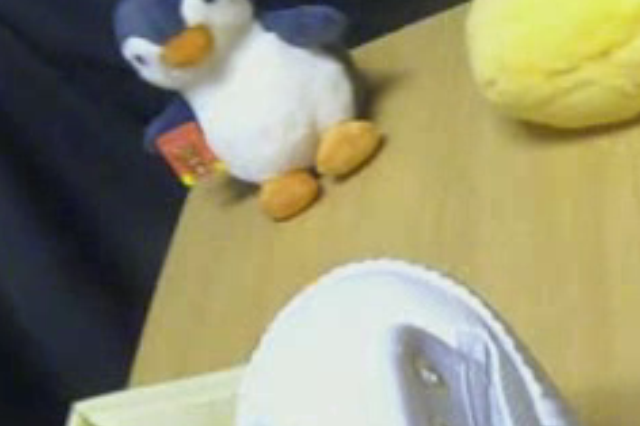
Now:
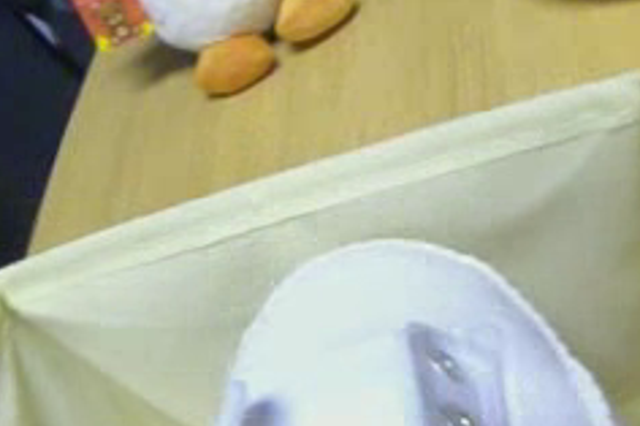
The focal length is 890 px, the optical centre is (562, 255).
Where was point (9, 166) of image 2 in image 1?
[150, 246]
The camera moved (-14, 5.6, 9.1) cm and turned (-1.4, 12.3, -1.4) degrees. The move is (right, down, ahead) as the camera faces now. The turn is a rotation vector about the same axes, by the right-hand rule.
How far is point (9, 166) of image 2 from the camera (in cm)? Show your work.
Match in image 1: (150, 246)
Lens distortion: too large to triangulate
Depth ≈ 80.7 cm
